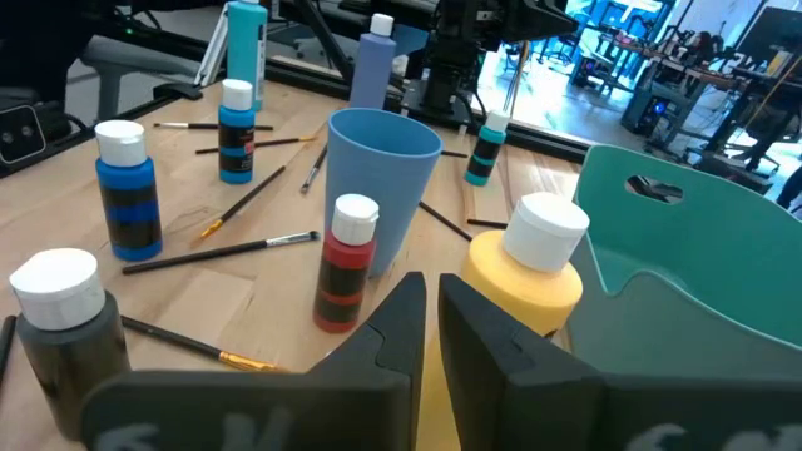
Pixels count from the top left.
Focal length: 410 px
### Judging by the photo, are the gripper fingertips left of the cup or right of it?
(A) right
(B) left
A

### is the red paint bottle too far away for the fingertips if they can only reach 8 cm?
(A) Yes
(B) No
A

### Is the white bottle cap @ (355,218) located left or right of the gripper in the camera view?
(A) right
(B) left
B

